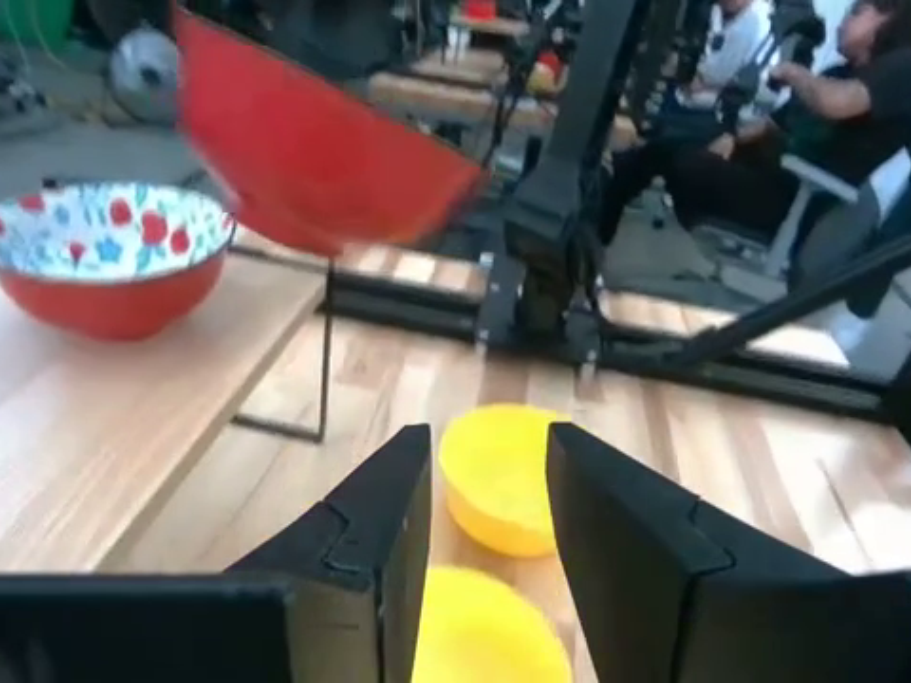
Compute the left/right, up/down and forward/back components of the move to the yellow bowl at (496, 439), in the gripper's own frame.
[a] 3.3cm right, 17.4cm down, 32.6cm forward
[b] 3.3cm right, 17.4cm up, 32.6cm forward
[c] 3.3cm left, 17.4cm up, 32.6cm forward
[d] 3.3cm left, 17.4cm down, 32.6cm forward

[a] 3.3cm right, 17.4cm down, 32.6cm forward

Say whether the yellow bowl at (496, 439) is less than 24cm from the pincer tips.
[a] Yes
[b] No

[b] No

